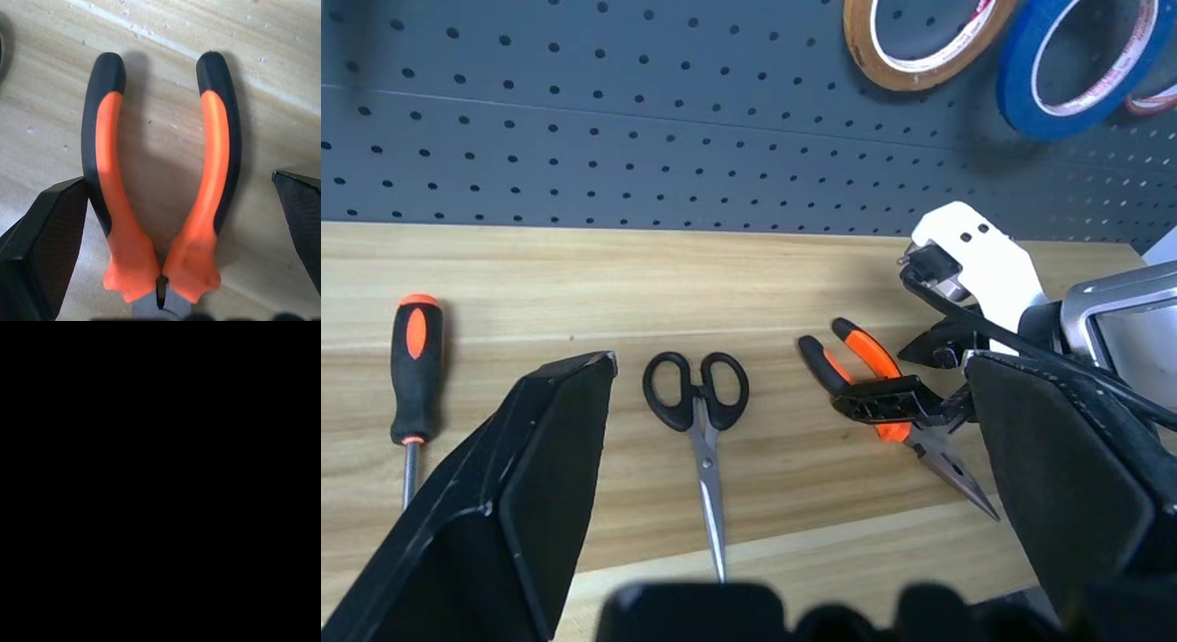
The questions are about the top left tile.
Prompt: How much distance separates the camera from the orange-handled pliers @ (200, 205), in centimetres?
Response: roughly 9.3 centimetres

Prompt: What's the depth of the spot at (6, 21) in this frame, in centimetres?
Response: roughly 11.5 centimetres

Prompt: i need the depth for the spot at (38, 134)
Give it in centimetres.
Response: roughly 11.0 centimetres

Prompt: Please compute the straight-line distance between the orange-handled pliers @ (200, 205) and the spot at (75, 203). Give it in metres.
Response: roughly 0.042 metres

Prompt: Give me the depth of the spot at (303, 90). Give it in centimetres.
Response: roughly 11.2 centimetres

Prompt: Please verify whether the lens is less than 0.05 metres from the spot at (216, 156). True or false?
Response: false

